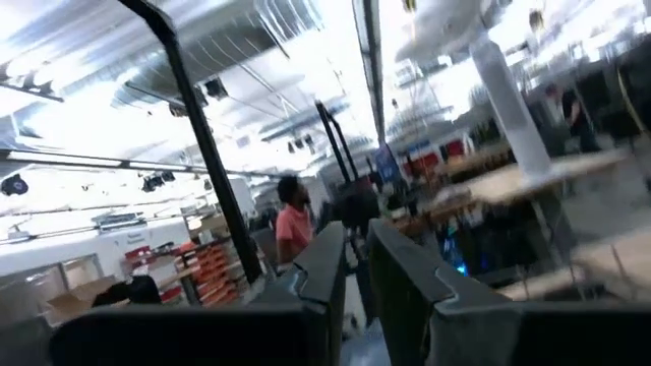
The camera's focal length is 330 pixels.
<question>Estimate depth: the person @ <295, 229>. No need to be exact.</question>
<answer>2.2 m</answer>
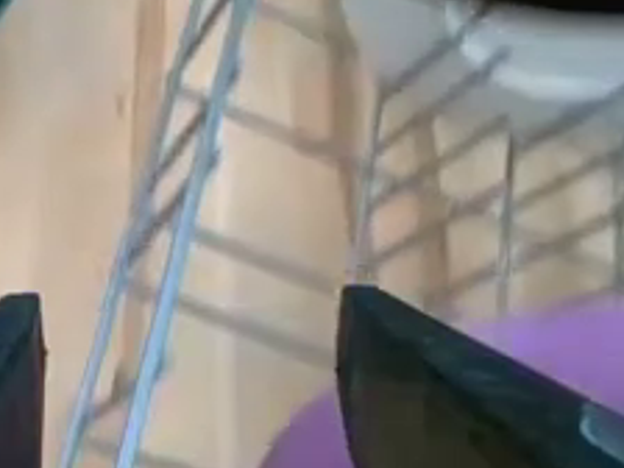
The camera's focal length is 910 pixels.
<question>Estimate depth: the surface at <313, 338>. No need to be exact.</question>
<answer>0.4 m</answer>
